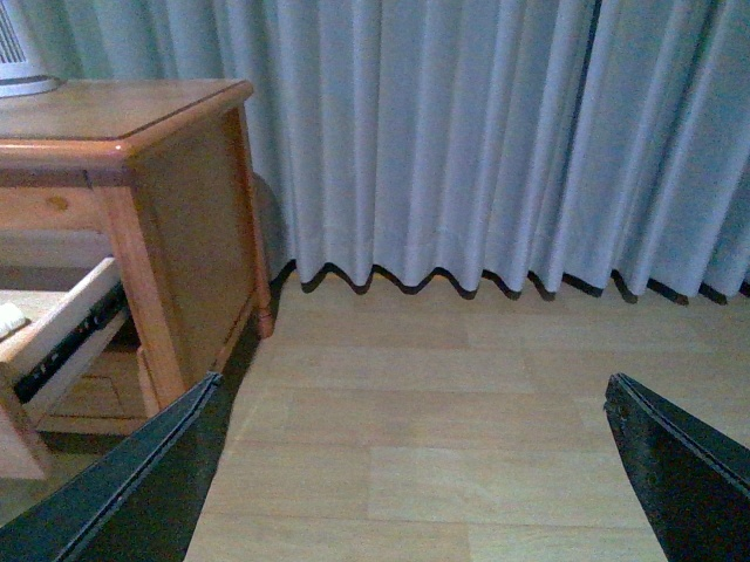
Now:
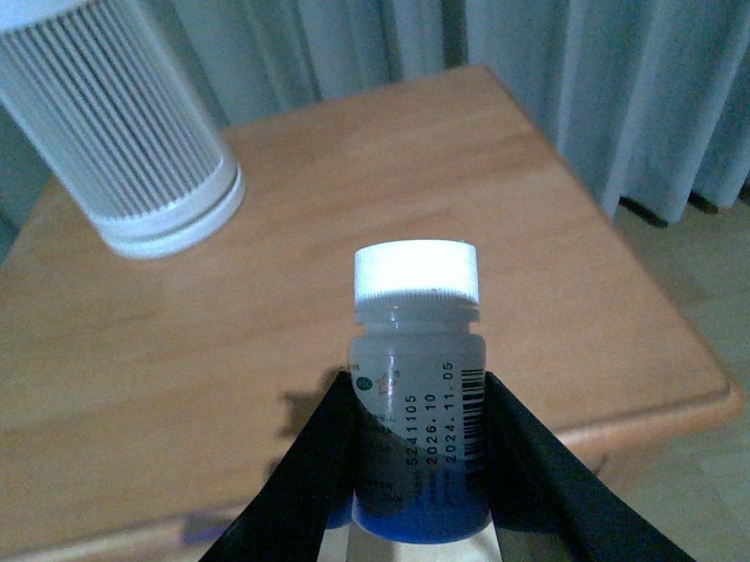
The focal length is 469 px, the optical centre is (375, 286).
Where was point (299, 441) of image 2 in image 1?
on the gripper
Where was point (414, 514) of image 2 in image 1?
out of view
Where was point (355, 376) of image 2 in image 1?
on the gripper
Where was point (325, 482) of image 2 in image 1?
on the gripper
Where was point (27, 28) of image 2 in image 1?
out of view
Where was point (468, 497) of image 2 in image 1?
moved
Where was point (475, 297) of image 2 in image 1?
out of view
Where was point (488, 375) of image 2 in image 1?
on the gripper
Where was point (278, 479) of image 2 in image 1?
on the gripper
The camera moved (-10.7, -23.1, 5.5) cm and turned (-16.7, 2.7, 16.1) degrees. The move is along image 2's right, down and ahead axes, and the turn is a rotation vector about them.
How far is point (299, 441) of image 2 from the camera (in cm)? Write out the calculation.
Match in image 1: it moves with the camera, so can't triangulate
Depth by eye ≈ 7.6 cm
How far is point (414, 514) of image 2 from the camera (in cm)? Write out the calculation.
Match in image 1: out of view, so can't triangulate
Depth by eye ≈ 8.2 cm
